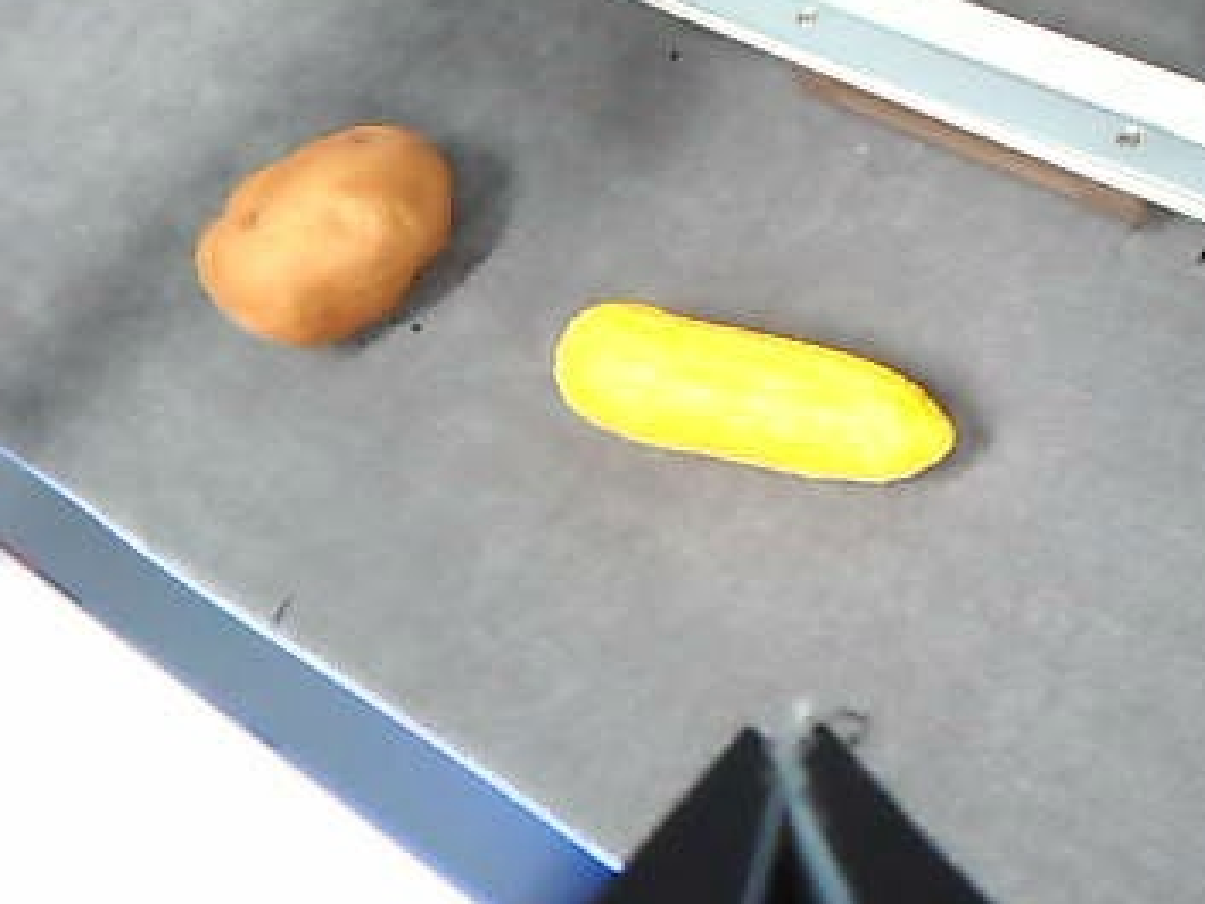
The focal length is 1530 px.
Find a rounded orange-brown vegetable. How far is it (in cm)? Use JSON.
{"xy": [322, 240], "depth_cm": 52.8}
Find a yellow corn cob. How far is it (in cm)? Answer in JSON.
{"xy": [653, 376], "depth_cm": 48.2}
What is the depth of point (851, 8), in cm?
51.5
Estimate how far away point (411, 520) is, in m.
0.535
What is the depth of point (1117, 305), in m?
0.493
